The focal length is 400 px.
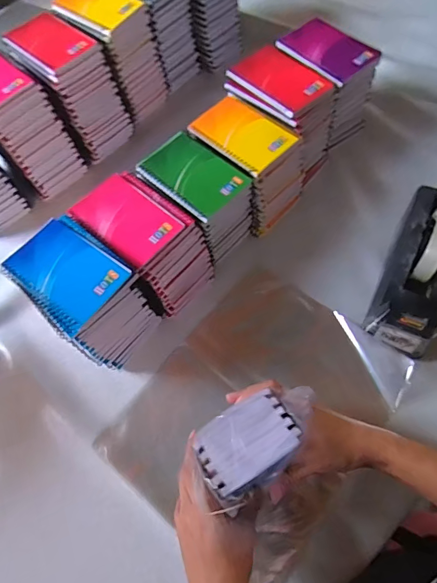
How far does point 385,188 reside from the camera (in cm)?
64.7

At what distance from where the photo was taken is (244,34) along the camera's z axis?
79.6 cm

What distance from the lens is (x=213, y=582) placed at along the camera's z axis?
331 mm

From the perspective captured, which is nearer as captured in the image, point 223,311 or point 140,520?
point 140,520

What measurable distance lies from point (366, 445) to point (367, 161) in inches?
19.06

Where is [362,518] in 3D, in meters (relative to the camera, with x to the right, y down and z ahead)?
(0.156, 0.246, 0.435)

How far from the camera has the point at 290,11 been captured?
3.211 feet

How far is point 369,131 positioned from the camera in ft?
2.23

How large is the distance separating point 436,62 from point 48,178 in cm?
80.0

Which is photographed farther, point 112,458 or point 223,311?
point 223,311

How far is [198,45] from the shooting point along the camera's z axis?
0.75 metres

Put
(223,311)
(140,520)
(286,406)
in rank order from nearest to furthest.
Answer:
(286,406) → (140,520) → (223,311)

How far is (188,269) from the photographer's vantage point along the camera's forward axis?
52.7 cm

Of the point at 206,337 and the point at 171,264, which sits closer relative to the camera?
the point at 171,264

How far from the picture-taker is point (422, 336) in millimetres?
456

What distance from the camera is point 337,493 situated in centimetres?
44.6

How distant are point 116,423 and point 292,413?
0.24 metres

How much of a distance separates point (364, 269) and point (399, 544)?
0.36 metres

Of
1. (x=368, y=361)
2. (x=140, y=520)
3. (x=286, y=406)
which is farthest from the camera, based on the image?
(x=368, y=361)

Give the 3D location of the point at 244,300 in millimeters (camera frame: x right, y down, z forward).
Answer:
(36, 12, 566)

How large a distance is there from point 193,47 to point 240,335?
0.56m

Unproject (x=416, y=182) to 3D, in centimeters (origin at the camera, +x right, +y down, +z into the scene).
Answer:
(32.4, -17.7, 65.5)

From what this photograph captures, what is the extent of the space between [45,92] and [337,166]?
456 mm
